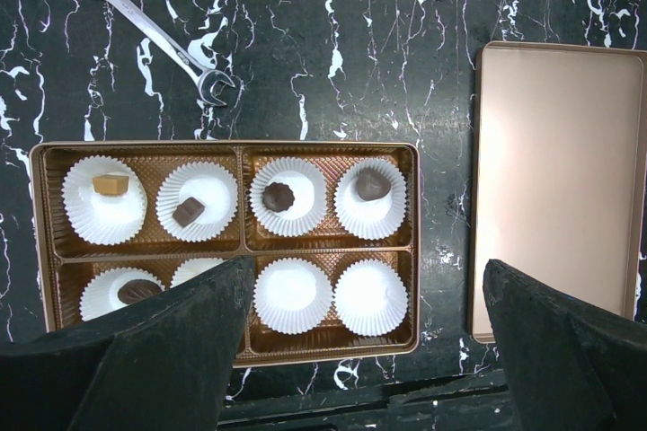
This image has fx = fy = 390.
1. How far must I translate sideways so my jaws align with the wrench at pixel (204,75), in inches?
Close to 6.2 in to the left.
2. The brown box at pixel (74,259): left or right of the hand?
Left, that's it.
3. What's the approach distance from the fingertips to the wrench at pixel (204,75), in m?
Something like 0.256 m.
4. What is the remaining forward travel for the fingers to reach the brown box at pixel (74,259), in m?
Around 0.100 m forward.
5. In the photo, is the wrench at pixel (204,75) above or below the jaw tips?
In the photo, the wrench at pixel (204,75) is above the jaw tips.
